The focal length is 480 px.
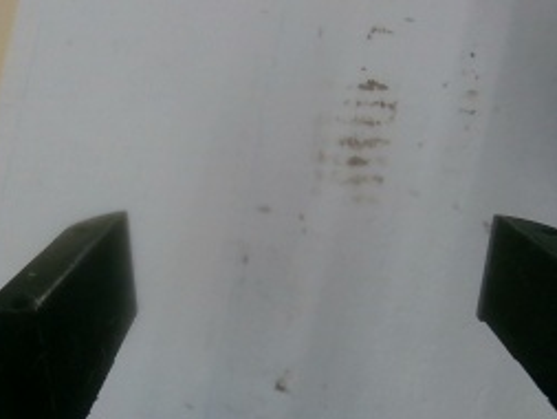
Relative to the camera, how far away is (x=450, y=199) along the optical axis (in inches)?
10.35

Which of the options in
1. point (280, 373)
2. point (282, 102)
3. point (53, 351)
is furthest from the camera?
point (282, 102)

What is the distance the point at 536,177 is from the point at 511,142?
0.022 m

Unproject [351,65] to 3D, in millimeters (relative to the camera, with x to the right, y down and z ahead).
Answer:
(42, -85, 285)

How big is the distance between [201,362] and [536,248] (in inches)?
9.07

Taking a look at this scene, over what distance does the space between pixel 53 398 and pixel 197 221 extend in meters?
0.225

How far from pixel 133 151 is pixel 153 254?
70 millimetres

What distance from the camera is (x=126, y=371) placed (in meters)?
0.290

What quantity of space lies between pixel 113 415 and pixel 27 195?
159mm

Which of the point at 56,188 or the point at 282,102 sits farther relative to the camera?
the point at 56,188

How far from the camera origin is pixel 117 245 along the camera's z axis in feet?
0.304

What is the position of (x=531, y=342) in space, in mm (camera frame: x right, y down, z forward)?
(47, 25, 89)

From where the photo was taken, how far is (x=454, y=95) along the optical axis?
0.270 m

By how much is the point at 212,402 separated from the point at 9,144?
0.228 metres

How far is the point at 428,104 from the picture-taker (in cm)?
27.3

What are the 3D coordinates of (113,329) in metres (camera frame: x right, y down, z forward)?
(-0.032, 0.023, 0.091)

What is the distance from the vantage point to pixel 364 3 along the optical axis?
0.948ft

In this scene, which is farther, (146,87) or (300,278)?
(146,87)

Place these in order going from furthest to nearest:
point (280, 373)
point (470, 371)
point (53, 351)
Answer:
1. point (280, 373)
2. point (470, 371)
3. point (53, 351)

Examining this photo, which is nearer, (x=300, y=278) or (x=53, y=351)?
(x=53, y=351)

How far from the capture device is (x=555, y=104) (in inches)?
10.16

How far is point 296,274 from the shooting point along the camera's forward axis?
275 mm

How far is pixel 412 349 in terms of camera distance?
0.256 meters
